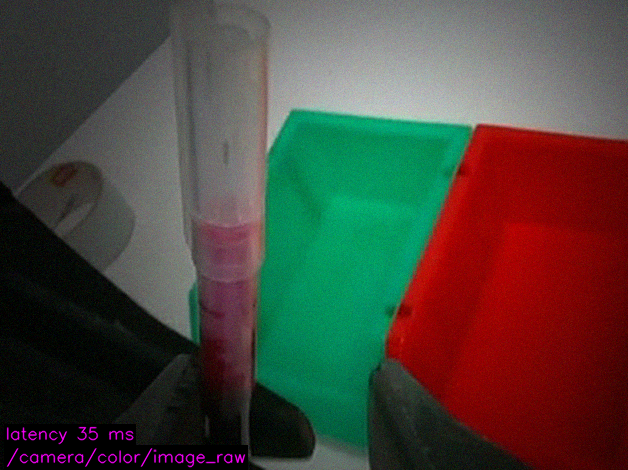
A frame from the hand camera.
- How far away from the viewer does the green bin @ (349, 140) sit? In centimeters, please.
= 48.5
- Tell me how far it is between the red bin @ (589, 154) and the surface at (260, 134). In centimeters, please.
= 33.2
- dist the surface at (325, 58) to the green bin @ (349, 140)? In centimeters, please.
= 17.9
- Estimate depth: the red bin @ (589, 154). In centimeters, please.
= 40.6
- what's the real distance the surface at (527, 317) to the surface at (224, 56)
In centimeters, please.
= 36.7
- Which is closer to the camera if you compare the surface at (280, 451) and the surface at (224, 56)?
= surface at (224, 56)
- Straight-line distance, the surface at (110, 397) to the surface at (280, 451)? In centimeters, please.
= 4.0
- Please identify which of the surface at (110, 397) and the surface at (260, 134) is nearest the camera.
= surface at (260, 134)
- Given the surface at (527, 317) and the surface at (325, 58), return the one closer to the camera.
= surface at (527, 317)
